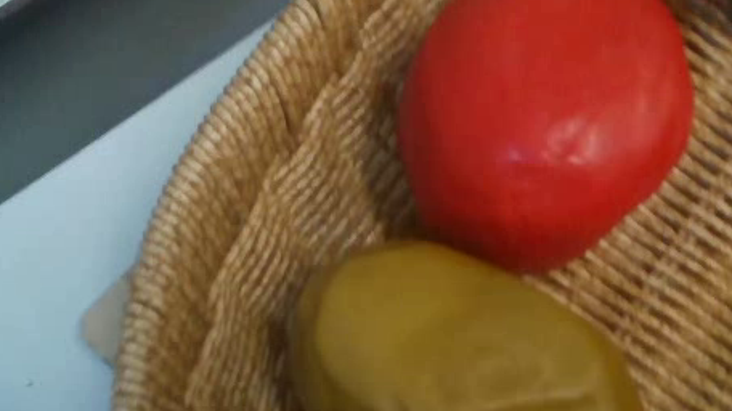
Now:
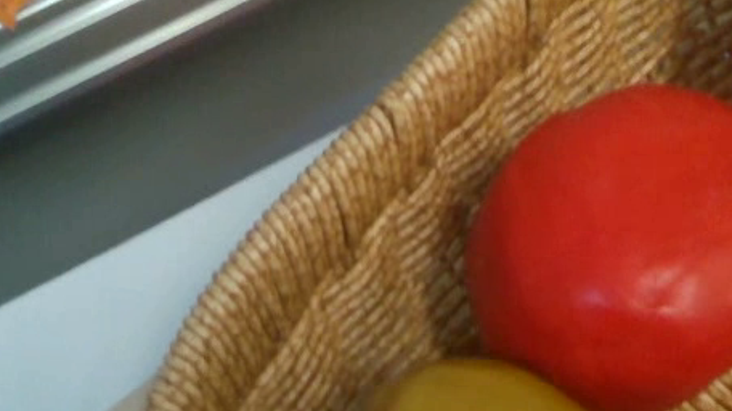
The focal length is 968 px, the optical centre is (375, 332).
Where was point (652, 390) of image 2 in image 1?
[570, 231]
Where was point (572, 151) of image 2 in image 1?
[481, 22]
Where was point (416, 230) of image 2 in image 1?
[350, 111]
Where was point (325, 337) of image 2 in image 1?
[278, 218]
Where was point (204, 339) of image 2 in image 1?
[174, 226]
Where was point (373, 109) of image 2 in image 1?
[298, 0]
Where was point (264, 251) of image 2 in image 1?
[216, 141]
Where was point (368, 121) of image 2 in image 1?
[295, 10]
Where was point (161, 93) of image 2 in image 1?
[85, 3]
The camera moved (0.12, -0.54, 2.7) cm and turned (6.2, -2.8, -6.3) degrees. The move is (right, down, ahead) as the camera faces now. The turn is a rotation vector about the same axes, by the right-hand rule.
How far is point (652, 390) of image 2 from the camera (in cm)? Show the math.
Match in image 1: (570, 231)
Lens distortion: small
Without the rotation = (570, 231) rotated by (-6.2, 2.8, 6.3) degrees = (623, 360)
Parallax in y = 360 - 390 = -30 px
Pixels from centre = 360 - 332 = 28 px
Depth = (focal length × move down - pixels from centre × move ahead) / parallax = (968 × (-0.54) - 28 × 2.7) / (-30) = (-522.72 - 75.6) / (-30) = -598.32 / (-30) = 19.9 cm
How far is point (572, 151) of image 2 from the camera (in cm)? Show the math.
Match in image 1: (481, 22)
Lens distortion: small
Without the rotation = (481, 22) rotated by (-6.2, 2.8, 6.3) degrees = (553, 148)
Parallax in x = 553 - 572 = -19 px
Pixels from centre = 553 - 375 = 178 px
Depth = (focal length × move right - pixels from centre × move ahead) / parallax = (968 × 0.12 - 178 × 2.7) / (-19) = (116.16 - 480.6) / (-19) = -364.44 / (-19) = 19.2 cm
